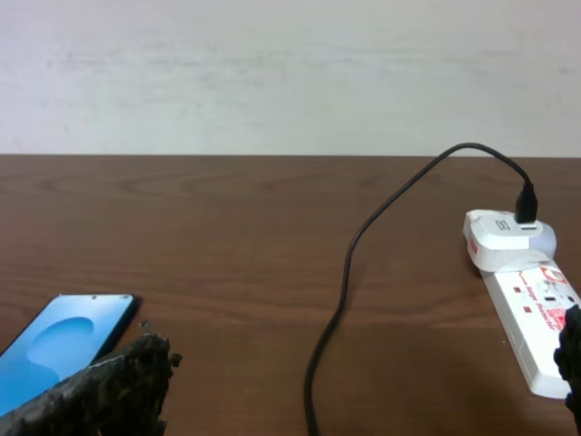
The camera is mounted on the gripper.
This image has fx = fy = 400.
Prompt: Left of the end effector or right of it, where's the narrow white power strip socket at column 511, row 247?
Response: Right, that's it.

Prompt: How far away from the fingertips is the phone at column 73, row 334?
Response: roughly 30.3 cm

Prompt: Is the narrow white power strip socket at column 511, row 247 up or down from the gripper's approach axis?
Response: The gripper should go down.

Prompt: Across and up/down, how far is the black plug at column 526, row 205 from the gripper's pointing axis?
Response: Shift 14.9 cm to the right and 5.8 cm down.

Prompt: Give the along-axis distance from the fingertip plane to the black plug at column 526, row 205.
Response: Approx. 23.6 cm.

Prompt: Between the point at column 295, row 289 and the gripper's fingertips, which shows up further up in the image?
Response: The point at column 295, row 289 is further up in the image.

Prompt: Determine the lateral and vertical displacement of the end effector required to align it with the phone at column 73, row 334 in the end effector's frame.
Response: To line the gripper up with the phone at column 73, row 334 in its own frame, it should move 21.4 cm to the left and 13.7 cm down.

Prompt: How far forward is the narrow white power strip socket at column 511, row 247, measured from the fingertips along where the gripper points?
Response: Close to 21.6 cm.

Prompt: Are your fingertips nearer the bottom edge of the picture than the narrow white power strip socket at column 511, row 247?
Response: Yes.

